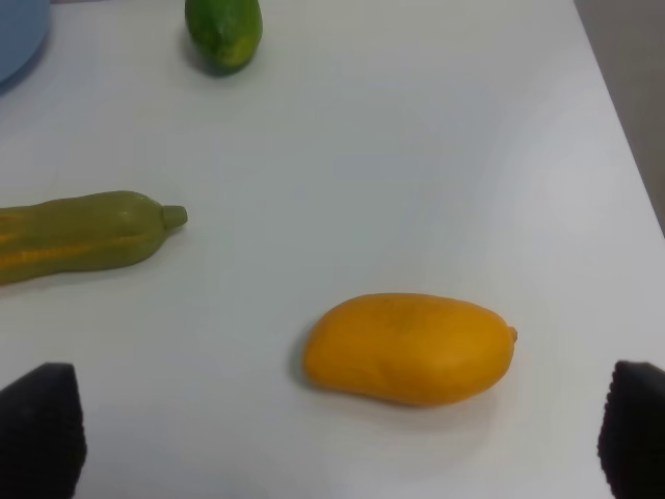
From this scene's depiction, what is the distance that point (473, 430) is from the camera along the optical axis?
0.38 meters

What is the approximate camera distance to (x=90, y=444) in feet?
1.23

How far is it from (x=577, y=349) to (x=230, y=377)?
0.722ft

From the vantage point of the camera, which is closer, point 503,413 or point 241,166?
point 503,413

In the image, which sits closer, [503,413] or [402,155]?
[503,413]

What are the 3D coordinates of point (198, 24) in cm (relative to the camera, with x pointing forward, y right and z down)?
(51.6, -11.0, -18.2)

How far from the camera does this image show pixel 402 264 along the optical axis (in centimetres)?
44.1

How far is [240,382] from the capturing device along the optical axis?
394 mm

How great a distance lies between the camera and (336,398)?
38.6cm

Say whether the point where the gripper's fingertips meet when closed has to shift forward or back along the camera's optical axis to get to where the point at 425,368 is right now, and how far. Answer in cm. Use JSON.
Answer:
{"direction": "forward", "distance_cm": 21.4}

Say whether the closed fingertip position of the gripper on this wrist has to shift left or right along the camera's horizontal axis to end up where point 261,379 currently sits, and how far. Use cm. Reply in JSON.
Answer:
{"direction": "left", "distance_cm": 4.8}

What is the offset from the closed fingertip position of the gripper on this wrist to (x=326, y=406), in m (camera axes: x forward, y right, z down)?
(0.263, -0.007, 0.065)

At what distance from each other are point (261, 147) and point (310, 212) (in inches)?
3.09

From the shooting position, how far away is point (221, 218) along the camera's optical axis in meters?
0.47

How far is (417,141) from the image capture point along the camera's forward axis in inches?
19.98

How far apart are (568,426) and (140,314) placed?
0.912 feet

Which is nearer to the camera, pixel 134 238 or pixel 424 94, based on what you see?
pixel 134 238

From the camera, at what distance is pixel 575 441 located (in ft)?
1.22

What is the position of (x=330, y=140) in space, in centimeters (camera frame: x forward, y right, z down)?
(51.0, -0.3, -8.8)

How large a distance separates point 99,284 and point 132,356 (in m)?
0.06

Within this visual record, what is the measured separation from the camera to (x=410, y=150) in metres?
0.50

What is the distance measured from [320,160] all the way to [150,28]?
23.1 centimetres

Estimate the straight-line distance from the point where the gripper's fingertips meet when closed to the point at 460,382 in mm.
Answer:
232

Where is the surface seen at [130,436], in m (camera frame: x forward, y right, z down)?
(0.376, -0.120, 0.109)
